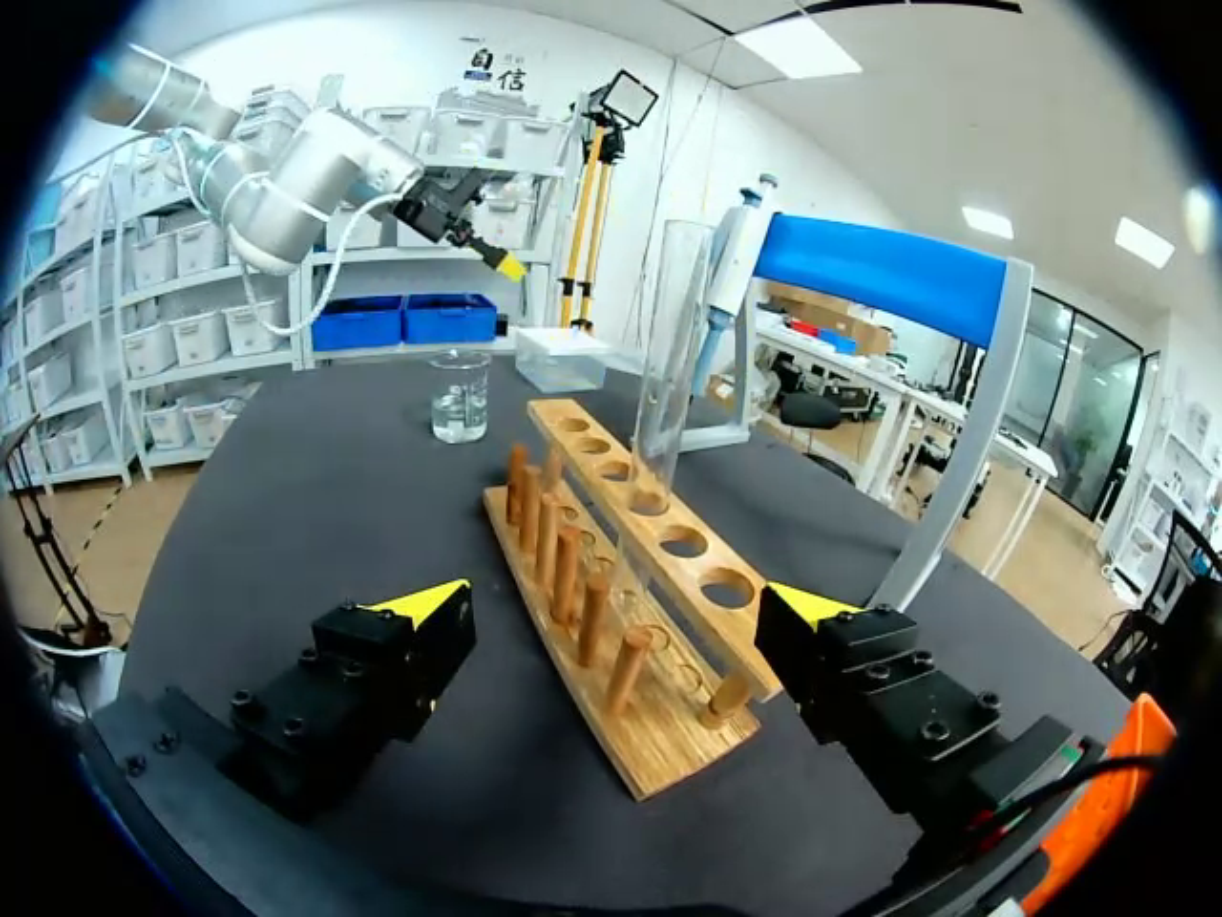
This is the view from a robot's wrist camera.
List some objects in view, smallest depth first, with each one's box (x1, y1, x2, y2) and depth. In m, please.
1. wooden test tube rack: [483, 468, 760, 800]; 0.167 m
2. glass beaker: [430, 350, 491, 443]; 0.372 m
3. clear plastic box: [516, 329, 613, 394]; 0.541 m
4. white storage bin: [430, 111, 502, 157]; 1.229 m
5. white storage bin: [327, 204, 382, 250]; 1.232 m
6. blue plastic bin: [311, 296, 403, 352]; 1.370 m
7. white storage bin: [504, 117, 567, 170]; 1.401 m
8. white storage bin: [472, 199, 535, 248]; 1.478 m
9. blue plastic bin: [403, 294, 496, 344]; 1.494 m

